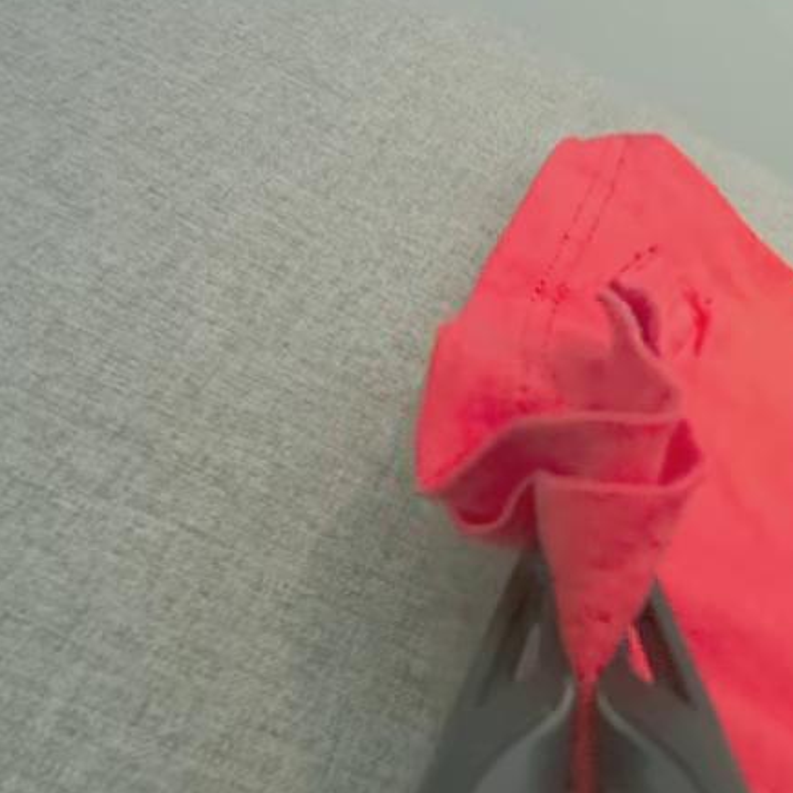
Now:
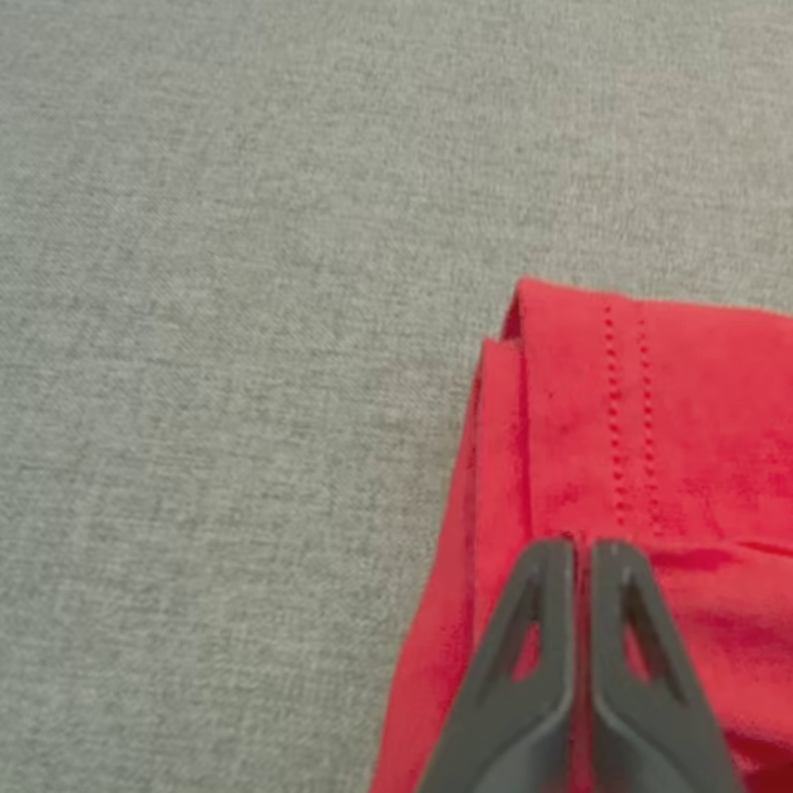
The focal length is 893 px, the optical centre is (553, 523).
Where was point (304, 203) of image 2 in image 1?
[387, 392]
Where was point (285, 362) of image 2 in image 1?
[324, 571]
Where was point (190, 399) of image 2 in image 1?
[213, 585]
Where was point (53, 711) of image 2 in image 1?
out of view
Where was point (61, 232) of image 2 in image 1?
[129, 342]
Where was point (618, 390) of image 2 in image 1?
hidden
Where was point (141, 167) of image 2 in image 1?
[233, 295]
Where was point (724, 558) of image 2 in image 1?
out of view
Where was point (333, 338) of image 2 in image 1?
[380, 558]
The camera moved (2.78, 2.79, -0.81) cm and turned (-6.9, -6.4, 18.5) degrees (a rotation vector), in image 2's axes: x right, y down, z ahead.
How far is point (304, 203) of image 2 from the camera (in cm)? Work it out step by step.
Same point in image 1: (387, 392)
Lens distortion: small
With the camera's turn undone = (387, 392) rotated by (6.9, 6.4, -18.5) degrees = (434, 329)
Shift in x = 434 - 304 = 130 px
Pixels from centre = 434 - 553 = -119 px
Depth = (focal length * move right - pixels from centre * move ahead) / shift = (893 * 2.78 - (-119) * (-0.81)) / 130 = (2482.54 - 96.39) / 130 = 2386.15 / 130 = 18.4 cm
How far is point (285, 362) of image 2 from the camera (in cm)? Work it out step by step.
Same point in image 1: (324, 571)
Lens distortion: small
With the camera's turn undone = (324, 571) rotated by (6.9, 6.4, -18.5) degrees = (436, 518)
Shift in y = 518 - 362 = 156 px
Pixels from centre = 518 - 523 = -5 px
Depth = (focal length * move down - pixels from centre * move ahead) / shift = (893 * 2.79 - (-5) * (-0.81)) / 156 = (2491.47 - 4.05) / 156 = 2487.42 / 156 = 15.9 cm
